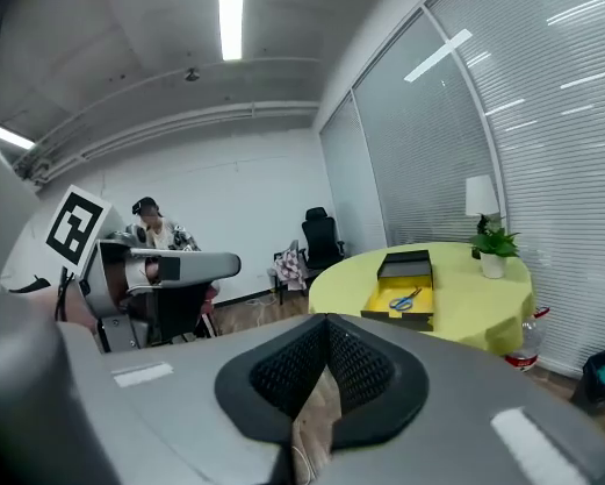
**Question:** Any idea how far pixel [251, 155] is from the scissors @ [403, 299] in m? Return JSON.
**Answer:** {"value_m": 2.85}

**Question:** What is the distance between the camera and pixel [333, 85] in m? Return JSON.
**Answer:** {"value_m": 1.70}

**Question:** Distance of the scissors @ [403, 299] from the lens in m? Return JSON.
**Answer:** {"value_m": 0.52}

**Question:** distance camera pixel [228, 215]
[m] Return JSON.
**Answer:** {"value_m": 2.64}

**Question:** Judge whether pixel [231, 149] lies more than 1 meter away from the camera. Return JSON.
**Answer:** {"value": true}

